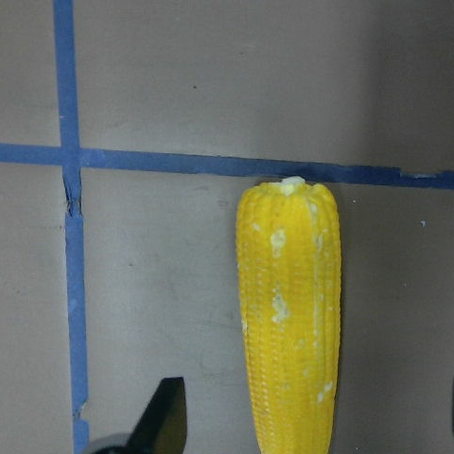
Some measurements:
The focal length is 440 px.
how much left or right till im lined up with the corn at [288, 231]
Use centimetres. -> left 1 centimetre
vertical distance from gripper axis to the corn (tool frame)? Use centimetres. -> up 5 centimetres
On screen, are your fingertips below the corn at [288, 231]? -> yes
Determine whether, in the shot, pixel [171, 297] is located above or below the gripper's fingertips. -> above
